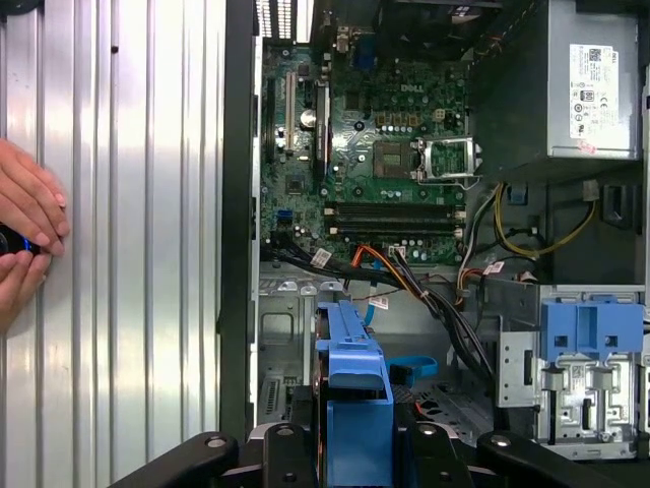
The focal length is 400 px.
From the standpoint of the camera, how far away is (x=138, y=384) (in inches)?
18.04

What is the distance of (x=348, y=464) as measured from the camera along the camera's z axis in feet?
0.411

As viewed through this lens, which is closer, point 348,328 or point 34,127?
point 348,328

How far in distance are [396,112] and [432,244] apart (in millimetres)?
158

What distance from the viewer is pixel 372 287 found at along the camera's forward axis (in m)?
0.418

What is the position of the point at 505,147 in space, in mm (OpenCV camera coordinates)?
(180, -101, 395)

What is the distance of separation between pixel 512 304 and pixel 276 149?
0.950 feet

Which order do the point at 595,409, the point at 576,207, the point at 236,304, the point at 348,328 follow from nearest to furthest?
the point at 348,328, the point at 236,304, the point at 595,409, the point at 576,207

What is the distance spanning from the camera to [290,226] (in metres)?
0.450

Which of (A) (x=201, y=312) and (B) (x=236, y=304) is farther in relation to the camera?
(A) (x=201, y=312)

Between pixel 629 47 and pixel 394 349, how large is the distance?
1.204 ft

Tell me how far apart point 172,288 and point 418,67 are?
1.258ft

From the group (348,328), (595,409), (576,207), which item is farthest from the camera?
(576,207)

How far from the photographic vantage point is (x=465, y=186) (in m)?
0.472

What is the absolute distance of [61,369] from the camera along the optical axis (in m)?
0.451

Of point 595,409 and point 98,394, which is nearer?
point 595,409

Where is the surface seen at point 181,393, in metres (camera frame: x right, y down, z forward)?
(-0.164, 0.166, 0.461)

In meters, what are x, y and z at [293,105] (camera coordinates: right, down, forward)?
(-0.033, -0.158, 0.440)

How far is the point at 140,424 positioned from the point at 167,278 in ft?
0.562

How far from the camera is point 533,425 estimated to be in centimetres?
32.9

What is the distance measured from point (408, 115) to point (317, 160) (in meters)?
0.147

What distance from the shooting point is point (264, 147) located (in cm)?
44.8

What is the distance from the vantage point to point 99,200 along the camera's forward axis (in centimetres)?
45.6
